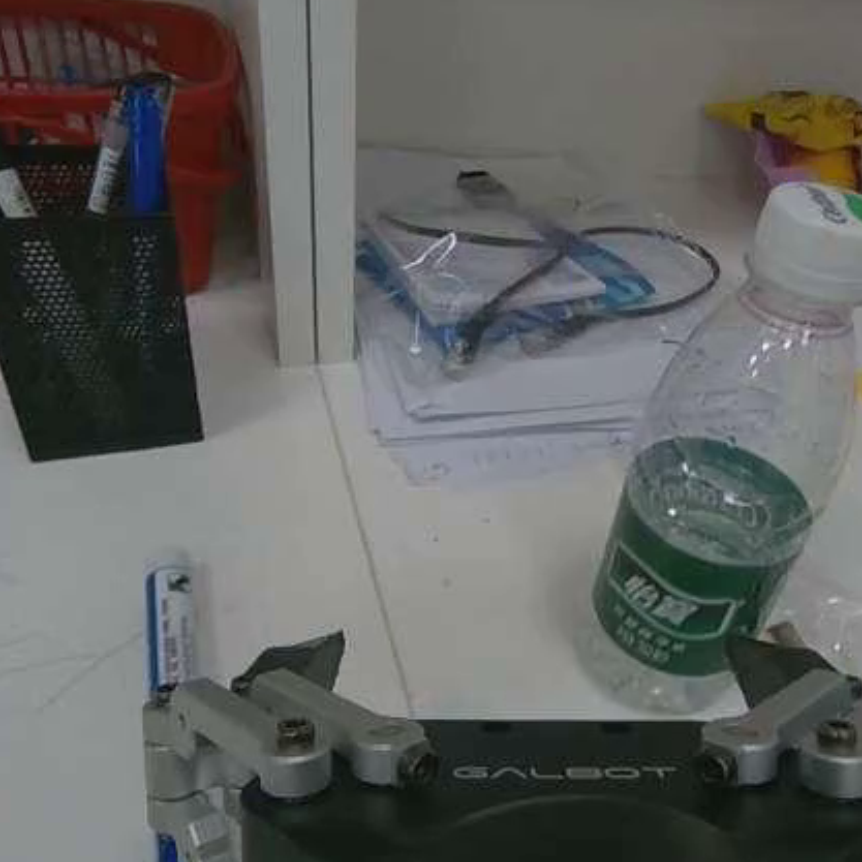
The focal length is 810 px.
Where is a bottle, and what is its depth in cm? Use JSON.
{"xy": [743, 439], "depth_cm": 22.6}
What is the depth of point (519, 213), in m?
0.518
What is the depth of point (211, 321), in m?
0.440
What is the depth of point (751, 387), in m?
0.221
